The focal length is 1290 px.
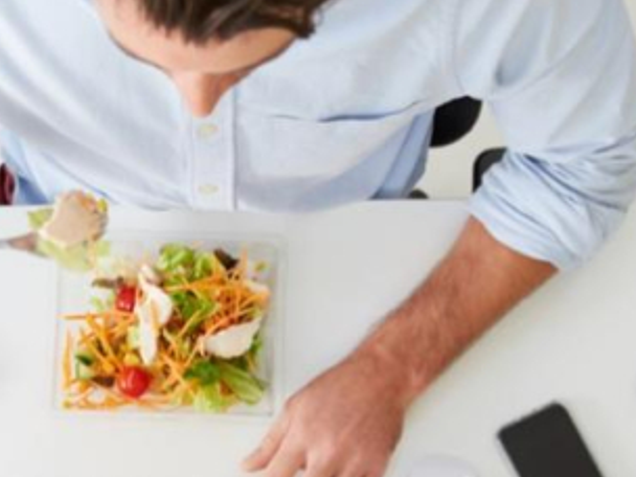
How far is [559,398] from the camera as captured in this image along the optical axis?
1.18 metres

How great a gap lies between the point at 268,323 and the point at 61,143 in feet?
0.85

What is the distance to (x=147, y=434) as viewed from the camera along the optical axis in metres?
1.12

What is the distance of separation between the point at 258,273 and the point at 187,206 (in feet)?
0.47

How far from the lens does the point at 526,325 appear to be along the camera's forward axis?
1.20 m

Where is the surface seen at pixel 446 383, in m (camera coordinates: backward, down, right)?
(-1.17, 0.13, 0.11)

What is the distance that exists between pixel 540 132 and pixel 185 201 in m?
0.36

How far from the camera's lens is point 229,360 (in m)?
1.13

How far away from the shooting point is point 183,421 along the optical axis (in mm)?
1133

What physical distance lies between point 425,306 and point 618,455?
8.4 inches

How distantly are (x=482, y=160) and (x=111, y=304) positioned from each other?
17.8 inches

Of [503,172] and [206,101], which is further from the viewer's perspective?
[503,172]

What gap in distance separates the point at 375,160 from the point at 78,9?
402 mm

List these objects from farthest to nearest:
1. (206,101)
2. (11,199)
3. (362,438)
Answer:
(11,199) → (362,438) → (206,101)

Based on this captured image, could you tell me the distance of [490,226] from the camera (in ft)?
3.86

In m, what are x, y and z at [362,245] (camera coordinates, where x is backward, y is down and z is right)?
(-1.21, 0.01, 0.04)

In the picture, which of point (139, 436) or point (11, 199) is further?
point (11, 199)

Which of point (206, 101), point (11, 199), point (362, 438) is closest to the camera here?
point (206, 101)

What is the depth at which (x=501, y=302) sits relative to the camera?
117 centimetres

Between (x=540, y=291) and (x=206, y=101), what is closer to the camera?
(x=206, y=101)

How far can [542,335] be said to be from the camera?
1199mm

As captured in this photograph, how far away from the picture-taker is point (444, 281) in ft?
3.83

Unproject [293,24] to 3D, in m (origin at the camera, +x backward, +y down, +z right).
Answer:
(-0.79, -0.13, -0.02)
